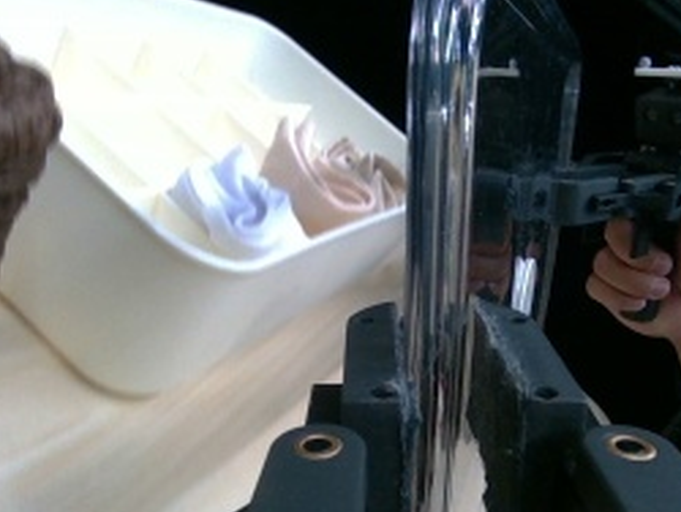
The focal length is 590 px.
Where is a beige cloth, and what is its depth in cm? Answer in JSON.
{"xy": [341, 183], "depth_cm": 30.0}
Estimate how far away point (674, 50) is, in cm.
101.7
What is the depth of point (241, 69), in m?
0.44
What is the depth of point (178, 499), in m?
0.20
